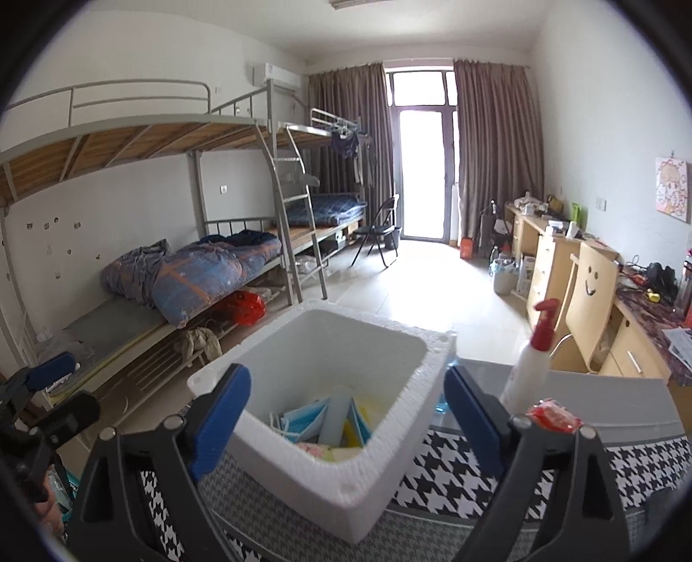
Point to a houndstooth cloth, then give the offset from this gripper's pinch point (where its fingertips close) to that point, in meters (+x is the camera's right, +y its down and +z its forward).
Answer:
(454, 480), offset (0.125, 0.182, 0.106)

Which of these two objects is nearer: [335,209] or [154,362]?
[154,362]

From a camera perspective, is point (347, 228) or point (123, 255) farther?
point (347, 228)

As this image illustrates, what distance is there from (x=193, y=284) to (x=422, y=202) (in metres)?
3.297

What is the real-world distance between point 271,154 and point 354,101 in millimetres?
2318

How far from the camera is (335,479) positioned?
4.72 inches

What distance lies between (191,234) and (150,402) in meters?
1.640

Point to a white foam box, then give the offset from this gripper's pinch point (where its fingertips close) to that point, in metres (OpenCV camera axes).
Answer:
[346, 471], offset (-0.001, 0.063, -0.005)

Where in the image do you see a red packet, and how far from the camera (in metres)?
(553, 415), 0.257 metres

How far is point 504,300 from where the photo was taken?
2.122 meters

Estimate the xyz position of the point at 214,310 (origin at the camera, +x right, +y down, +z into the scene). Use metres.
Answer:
(-0.984, 0.117, 1.801)

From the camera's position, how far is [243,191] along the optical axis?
272.5cm

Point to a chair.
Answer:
(592, 298)

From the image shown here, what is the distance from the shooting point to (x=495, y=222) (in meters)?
2.653

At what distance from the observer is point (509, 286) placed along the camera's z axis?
85.87 inches

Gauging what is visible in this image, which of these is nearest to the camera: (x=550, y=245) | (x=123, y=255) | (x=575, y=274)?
(x=575, y=274)

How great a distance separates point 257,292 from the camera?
2.152m

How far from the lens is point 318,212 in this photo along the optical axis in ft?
10.229

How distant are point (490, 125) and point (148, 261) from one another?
3.955 metres

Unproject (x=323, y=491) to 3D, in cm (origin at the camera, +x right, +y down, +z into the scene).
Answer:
(-1.2, 10.6, 11.3)

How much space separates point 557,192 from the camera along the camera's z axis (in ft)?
6.972
